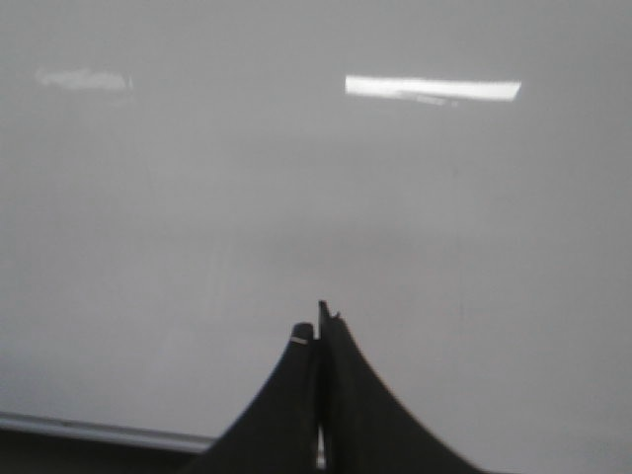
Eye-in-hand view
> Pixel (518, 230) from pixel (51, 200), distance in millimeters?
381 mm.
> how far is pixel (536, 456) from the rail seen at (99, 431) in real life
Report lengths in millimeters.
394 mm.
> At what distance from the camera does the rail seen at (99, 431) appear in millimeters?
466 mm.
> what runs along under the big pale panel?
a silver strip like a rail runs along under it.
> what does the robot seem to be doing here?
it's facing a big pale panel with its dark gripper, but the exact task isn't clear.
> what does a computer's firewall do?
it filters network traffic and blocks connections that aren't allowed.
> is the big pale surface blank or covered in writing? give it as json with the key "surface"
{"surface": "blank"}
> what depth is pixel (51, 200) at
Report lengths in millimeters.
418 mm.
